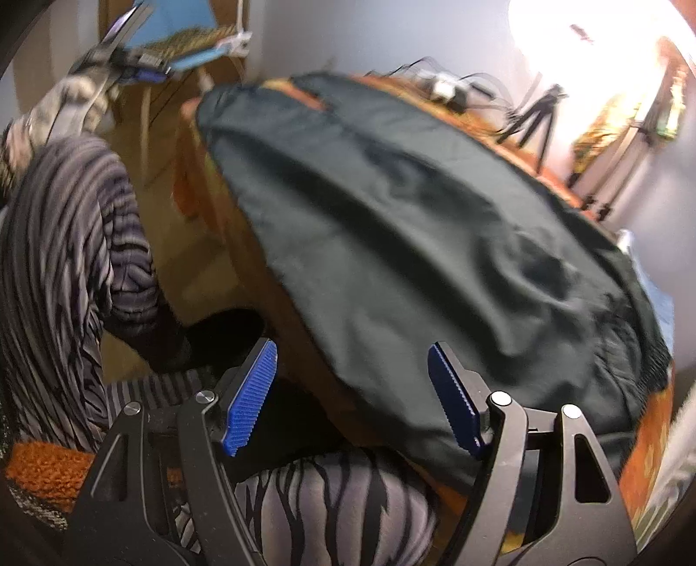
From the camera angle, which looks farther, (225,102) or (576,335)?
(225,102)

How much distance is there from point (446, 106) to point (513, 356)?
56.2 centimetres

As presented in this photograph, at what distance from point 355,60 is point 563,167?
2.536 ft

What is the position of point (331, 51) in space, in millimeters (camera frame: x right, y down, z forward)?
(-84, -899, 789)

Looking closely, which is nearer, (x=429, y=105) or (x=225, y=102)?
(x=225, y=102)

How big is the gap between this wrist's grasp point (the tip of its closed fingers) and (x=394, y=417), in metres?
0.056

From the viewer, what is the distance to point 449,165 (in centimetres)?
31.2

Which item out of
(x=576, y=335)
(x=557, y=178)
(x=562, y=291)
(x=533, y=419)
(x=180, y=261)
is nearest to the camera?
(x=533, y=419)

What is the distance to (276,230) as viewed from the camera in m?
0.198

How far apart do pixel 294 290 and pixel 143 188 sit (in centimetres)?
89.8

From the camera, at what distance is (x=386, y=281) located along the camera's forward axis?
0.196m

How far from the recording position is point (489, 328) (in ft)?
0.617

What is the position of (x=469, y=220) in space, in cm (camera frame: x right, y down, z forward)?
(11.5, -5.6, 24.3)

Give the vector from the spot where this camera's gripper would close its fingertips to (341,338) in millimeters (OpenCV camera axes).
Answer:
(-8, 2, 39)

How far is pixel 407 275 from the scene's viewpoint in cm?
20.1

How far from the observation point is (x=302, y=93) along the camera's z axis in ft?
1.311

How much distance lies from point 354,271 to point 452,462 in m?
0.146

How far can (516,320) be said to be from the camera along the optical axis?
7.44 inches

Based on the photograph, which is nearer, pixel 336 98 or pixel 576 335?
pixel 576 335

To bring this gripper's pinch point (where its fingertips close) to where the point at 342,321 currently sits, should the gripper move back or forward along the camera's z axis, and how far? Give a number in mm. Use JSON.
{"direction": "forward", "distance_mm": 44}

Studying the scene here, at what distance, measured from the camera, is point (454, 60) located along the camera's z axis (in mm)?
492

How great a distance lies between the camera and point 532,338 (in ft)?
0.593

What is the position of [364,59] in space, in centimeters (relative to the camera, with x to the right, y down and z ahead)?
(4.2, -75.7, 71.0)

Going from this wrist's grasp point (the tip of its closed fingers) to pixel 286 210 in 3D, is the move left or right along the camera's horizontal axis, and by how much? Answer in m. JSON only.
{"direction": "left", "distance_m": 0.055}

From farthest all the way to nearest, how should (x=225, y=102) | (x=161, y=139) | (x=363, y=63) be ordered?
(x=161, y=139) > (x=363, y=63) > (x=225, y=102)

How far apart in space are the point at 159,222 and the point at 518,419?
2.778 ft

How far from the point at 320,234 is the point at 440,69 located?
68.2 cm
